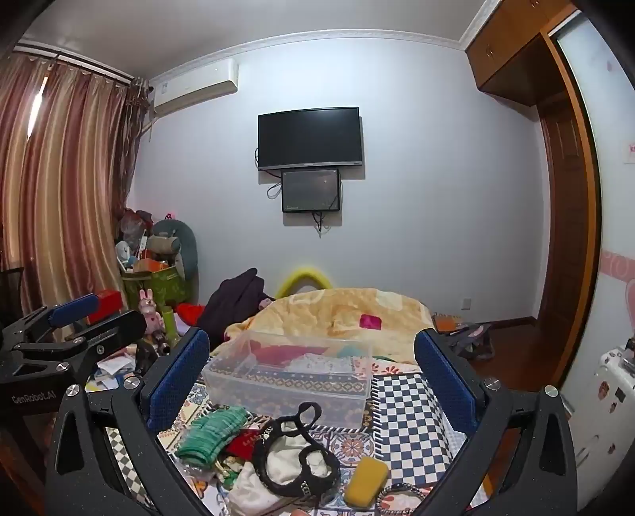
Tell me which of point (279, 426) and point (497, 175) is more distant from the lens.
Point (497, 175).

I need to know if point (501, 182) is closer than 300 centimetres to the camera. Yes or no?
Yes.

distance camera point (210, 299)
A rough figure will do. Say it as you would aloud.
One hundred eleven centimetres.

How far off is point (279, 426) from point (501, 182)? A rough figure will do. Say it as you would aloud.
Two hundred eleven centimetres.

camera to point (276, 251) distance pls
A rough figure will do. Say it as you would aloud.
One hundred seventy-nine centimetres.

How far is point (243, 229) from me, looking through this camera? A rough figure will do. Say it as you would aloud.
One hundred seventy-nine centimetres.

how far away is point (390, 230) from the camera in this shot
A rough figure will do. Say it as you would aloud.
One hundred sixty-four centimetres.

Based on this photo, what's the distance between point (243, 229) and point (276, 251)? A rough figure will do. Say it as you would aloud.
Thirty centimetres.

